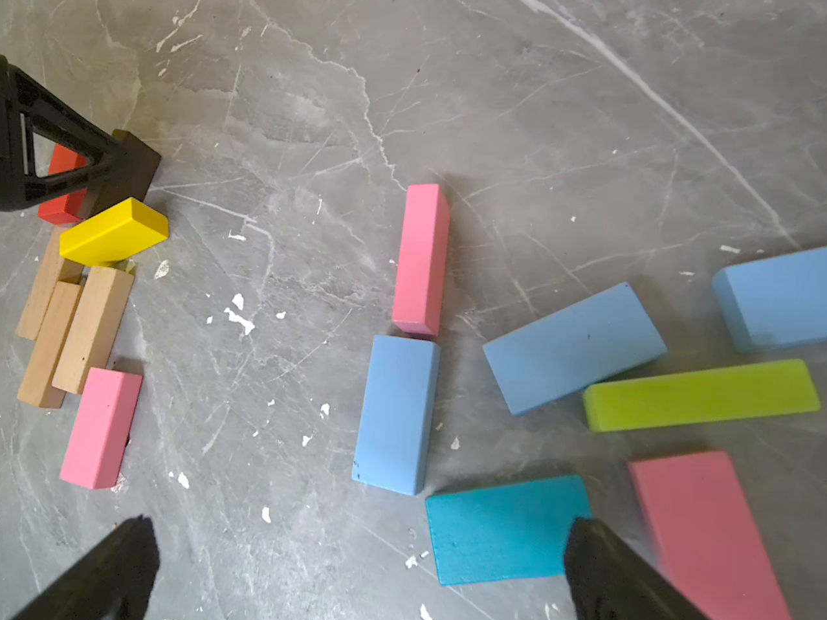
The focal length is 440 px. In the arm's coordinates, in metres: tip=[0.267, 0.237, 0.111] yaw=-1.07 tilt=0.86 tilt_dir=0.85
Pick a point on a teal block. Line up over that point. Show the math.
Teal block: pixel (505, 529)
Going straight down, the gripper lands at: (435, 504)
Offset right in the picture ≈ 0.026 m
Offset up in the picture ≈ -0.007 m
Picture right, in the arm's axes = (cos(yaw), sin(yaw)) = (cos(-1.07), sin(-1.07)) = (0.480, -0.877)
Picture up, in the arm's axes = (-sin(yaw), cos(yaw)) = (0.877, 0.480)
Move = offset right · picture right + offset up · picture up = 0.026 · (0.480, -0.877) + (-0.007) · (0.877, 0.480) = (0.006, -0.026) m
New position = tip + move = (0.267, 0.237) + (0.006, -0.026) = (0.273, 0.211) m
Length of the move = √(0.006² + (-0.026)²) = 0.027 m
Lined up to begin with (within 0.02 m)? 0.027 ≥ 0.02, so no
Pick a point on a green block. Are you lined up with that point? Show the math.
Green block: pixel (699, 393)
Going straight down, the gripper lands at: (435, 504)
Offset right in the picture ≈ 0.090 m
Offset up in the picture ≈ 0.035 m
Picture right, in the arm's axes = (cos(yaw), sin(yaw)) = (cos(-1.07), sin(-1.07)) = (0.480, -0.877)
Picture up, in the arm's axes = (-sin(yaw), cos(yaw)) = (0.877, 0.480)
Move = offset right · picture right + offset up · picture up = 0.090 · (0.480, -0.877) + 0.035 · (0.877, 0.480) = (0.074, -0.062) m
New position = tip + move = (0.267, 0.237) + (0.074, -0.062) = (0.341, 0.175) m
Length of the move = √(0.074² + (-0.062)²) = 0.097 m
Lined up (within 0.02 m)? 0.097 ≥ 0.02, so no
